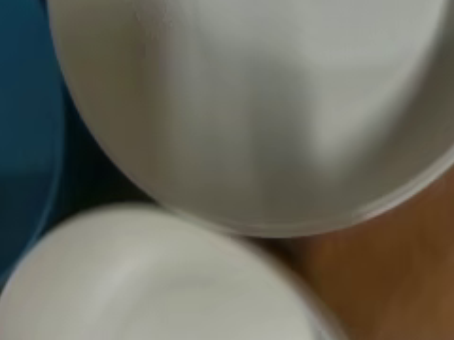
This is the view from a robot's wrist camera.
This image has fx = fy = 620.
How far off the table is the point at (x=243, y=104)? 0.0 inches
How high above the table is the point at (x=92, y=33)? 1.5 inches
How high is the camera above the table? 9.9 inches
